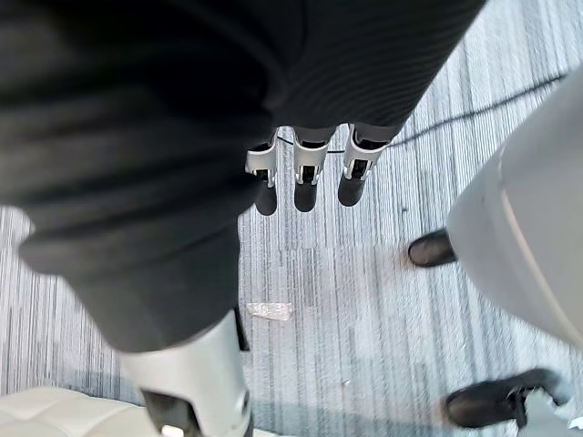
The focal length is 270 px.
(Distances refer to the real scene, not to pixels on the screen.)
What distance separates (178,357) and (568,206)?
7.11 inches

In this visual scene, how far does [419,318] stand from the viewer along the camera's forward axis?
0.53 meters

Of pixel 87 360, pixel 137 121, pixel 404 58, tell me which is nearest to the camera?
pixel 137 121

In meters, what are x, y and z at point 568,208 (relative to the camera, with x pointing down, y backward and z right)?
(-0.011, -0.132, 0.137)

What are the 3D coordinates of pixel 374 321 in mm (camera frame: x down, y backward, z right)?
(182, -550, 179)

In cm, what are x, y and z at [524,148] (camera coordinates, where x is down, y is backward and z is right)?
(-4.5, -15.2, 13.3)

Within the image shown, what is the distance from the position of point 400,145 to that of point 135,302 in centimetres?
60.0

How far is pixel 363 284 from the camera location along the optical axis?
56.1 cm

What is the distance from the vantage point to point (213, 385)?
76 millimetres

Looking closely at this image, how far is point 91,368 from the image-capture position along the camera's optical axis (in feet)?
2.41

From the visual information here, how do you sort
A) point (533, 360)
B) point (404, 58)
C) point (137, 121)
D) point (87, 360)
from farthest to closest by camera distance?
1. point (87, 360)
2. point (533, 360)
3. point (404, 58)
4. point (137, 121)

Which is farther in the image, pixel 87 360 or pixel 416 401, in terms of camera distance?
pixel 87 360

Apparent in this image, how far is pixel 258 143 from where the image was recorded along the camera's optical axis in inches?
2.56

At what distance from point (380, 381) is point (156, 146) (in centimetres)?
61.9

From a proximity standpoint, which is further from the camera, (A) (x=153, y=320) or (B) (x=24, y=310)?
(B) (x=24, y=310)

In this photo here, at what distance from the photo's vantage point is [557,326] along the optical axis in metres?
0.15

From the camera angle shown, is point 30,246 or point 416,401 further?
point 416,401

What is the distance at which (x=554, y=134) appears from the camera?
133 millimetres

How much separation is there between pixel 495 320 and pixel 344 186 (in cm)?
50.4

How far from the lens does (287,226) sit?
62.4 cm

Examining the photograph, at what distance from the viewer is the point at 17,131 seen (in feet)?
0.14

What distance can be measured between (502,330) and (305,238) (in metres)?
0.39

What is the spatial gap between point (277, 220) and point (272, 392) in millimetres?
380
